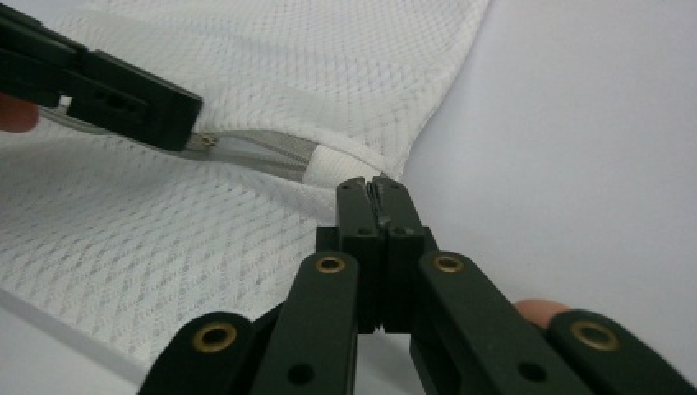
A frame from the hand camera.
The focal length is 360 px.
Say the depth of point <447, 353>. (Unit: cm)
The z-distance from the camera to point <447, 353> is 6.6 centimeters.
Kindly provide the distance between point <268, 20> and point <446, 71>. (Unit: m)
Between point <268, 20> and point <446, 71>, the distance is 0.136 meters.
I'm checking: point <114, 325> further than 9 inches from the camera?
no
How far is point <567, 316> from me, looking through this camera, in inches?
Point <567, 316> appears at a camera distance of 2.4 inches.
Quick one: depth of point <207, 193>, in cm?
Looking through the camera, point <207, 193> is about 15.1 centimeters away.
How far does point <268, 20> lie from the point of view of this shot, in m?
From the lens, point <268, 20> is about 0.256 meters away.
